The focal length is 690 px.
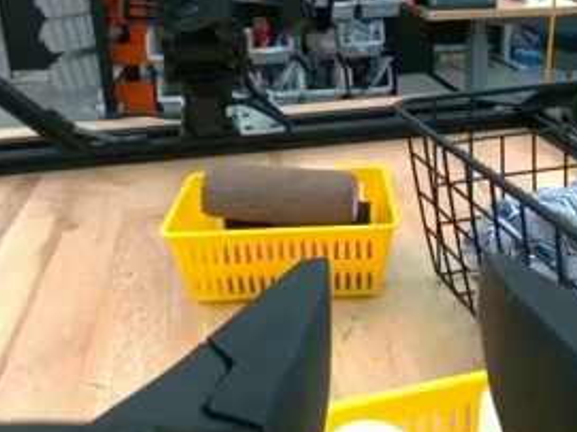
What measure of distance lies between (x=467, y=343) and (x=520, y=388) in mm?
331

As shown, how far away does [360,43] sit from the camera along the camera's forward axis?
218.1 centimetres

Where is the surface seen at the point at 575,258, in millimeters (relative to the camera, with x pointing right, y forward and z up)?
(123, 288, -18)

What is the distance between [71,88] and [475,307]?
2.674m

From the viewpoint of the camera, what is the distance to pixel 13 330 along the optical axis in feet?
1.510

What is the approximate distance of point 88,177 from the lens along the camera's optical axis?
0.722 meters

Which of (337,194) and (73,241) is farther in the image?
(73,241)

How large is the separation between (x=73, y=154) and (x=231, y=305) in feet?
1.180

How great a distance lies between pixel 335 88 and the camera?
2295 millimetres

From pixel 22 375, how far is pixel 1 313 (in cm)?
8.3

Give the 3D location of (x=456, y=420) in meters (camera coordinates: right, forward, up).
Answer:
(0.062, 0.255, -0.075)

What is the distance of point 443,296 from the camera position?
0.454m

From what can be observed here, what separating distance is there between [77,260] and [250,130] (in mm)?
278

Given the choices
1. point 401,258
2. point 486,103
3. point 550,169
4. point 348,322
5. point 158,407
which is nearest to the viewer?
point 158,407

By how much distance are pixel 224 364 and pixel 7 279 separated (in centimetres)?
49.6

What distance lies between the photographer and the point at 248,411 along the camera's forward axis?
6.2 cm

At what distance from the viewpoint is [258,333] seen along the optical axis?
0.079 meters

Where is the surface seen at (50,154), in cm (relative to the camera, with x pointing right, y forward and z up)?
(-25.0, 74.4, 6.6)

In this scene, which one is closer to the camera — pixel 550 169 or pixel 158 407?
pixel 158 407

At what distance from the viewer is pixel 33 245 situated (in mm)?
578

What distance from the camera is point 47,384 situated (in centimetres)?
40.5

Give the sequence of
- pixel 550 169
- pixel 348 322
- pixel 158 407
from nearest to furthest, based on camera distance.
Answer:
pixel 158 407, pixel 348 322, pixel 550 169

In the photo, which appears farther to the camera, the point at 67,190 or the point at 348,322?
the point at 67,190
